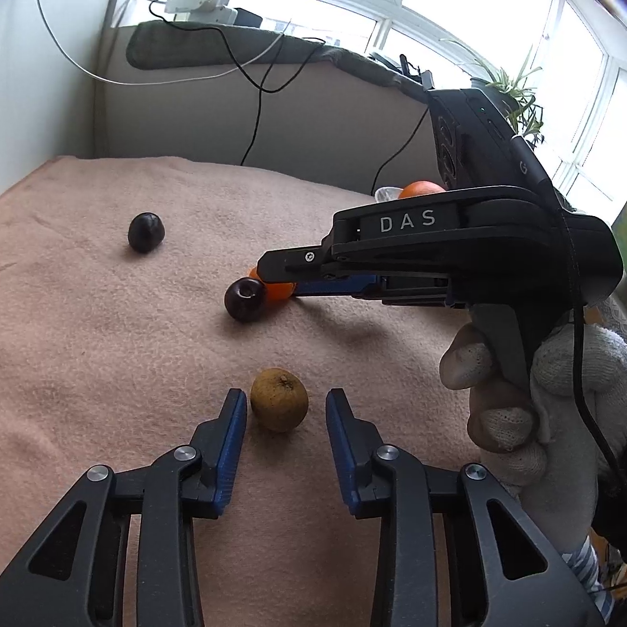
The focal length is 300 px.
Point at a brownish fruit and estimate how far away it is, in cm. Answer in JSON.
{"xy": [279, 399], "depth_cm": 11.7}
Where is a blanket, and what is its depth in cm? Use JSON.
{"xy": [51, 338], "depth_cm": 12.1}
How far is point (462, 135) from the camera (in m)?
0.10
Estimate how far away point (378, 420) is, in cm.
14.4
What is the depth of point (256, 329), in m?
0.17
